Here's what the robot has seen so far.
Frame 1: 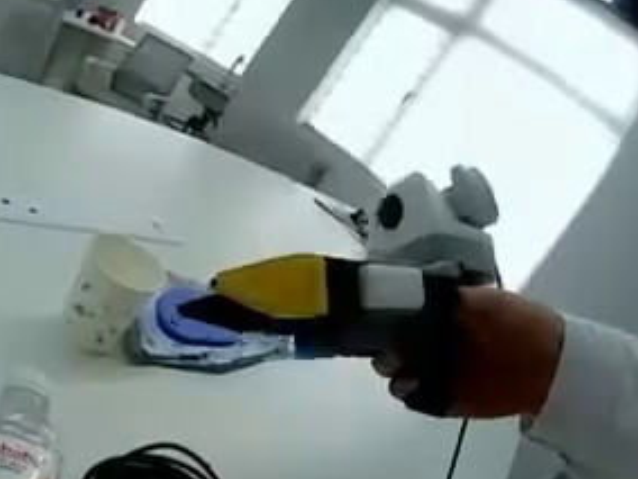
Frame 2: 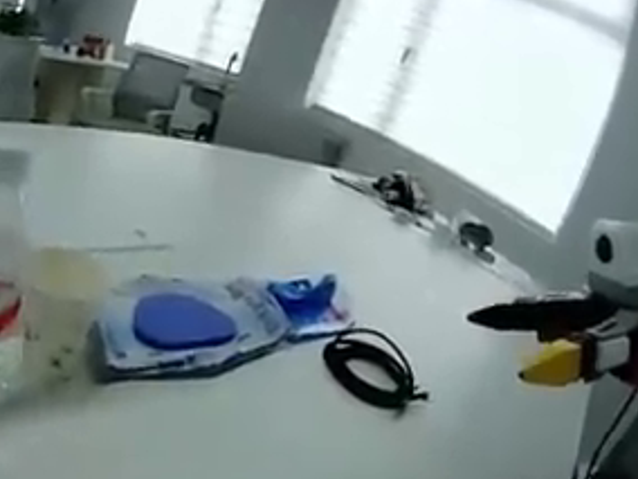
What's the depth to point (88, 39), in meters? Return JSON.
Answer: {"value_m": 3.27}
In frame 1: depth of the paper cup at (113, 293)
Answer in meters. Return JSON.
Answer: {"value_m": 0.31}
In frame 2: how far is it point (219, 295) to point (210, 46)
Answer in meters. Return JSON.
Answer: {"value_m": 3.58}
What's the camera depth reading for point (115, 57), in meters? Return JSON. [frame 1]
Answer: {"value_m": 3.14}
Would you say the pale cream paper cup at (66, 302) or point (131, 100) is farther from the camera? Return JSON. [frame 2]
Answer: {"value": "point (131, 100)"}
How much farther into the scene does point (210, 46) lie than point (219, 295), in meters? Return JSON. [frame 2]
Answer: {"value_m": 3.09}
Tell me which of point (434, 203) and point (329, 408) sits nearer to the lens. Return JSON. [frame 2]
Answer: {"value": "point (329, 408)"}
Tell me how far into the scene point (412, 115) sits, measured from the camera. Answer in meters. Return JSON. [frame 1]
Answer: {"value_m": 2.77}
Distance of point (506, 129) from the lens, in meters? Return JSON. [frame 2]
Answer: {"value_m": 2.34}
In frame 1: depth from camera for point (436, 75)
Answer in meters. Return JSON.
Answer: {"value_m": 2.73}
